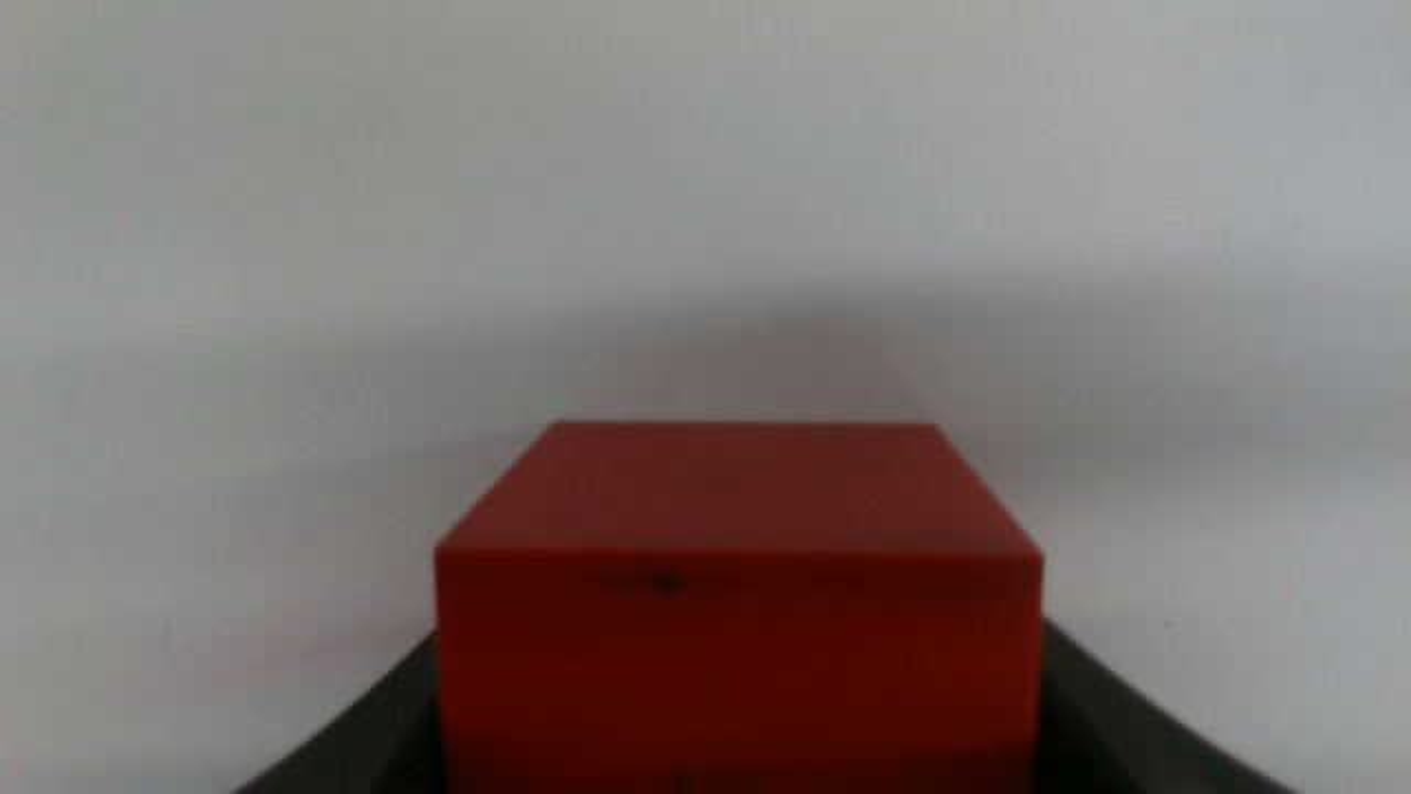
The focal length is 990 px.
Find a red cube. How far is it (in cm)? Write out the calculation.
Position in the image: (737, 594)
Opposite edges: (439, 608), (1039, 608)
Span in pixels = 1039 - 439 = 600 px
Physical span ≈ 5.3 cm
Distance from the camera = focal length · physical span / span in pixels = 990 · 5.3 / 600 = 8.7 cm
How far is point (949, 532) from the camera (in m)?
0.09
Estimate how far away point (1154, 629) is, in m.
0.14
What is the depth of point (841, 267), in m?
0.13
